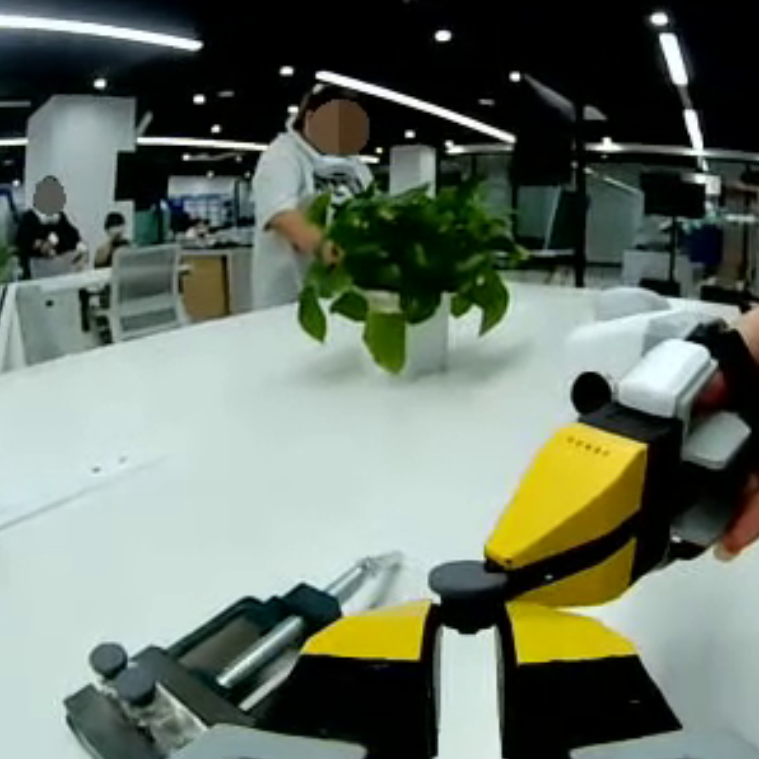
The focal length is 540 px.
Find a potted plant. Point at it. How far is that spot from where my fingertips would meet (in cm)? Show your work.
Where the fingertips would meet: pixel (472, 627), depth ≈ 11.6 cm
Potted plant: pixel (418, 258), depth ≈ 72.1 cm
Forward = object depth − fingertip depth = 72.1 − 11.6 = 60.5 cm
Right of the fingertips ≈ -5.6 cm
Down from the fingertips ≈ -21.7 cm
Total distance = √(forward² + right² + down²) = √(60.5² + (-5.6)² + (-21.7)²) = 64.5 cm
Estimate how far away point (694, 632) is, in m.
0.280
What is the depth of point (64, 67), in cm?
356.1
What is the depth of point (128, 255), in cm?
263.9
